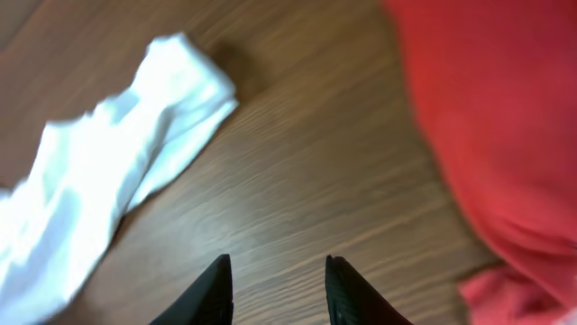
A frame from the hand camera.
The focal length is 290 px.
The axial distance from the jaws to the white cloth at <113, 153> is 10 inches.
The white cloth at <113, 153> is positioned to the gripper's left.
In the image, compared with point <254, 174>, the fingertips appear lower.
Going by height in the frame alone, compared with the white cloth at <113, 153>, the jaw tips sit lower.
